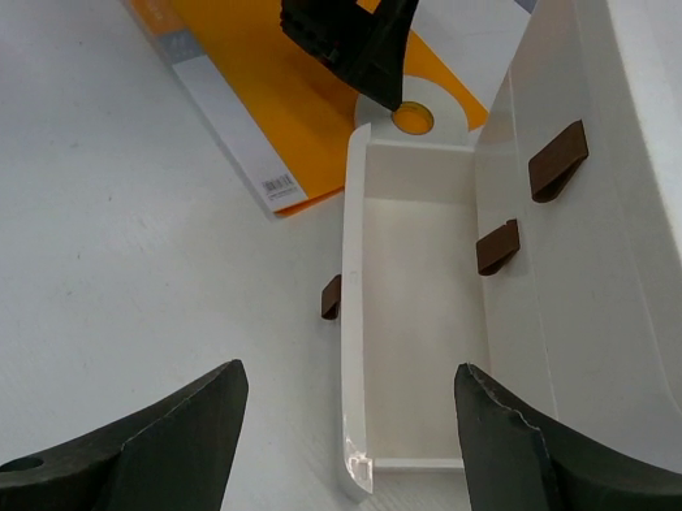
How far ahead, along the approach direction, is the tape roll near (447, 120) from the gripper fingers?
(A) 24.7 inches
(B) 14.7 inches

(B) 14.7 inches

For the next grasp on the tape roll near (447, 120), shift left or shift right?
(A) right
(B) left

(A) right

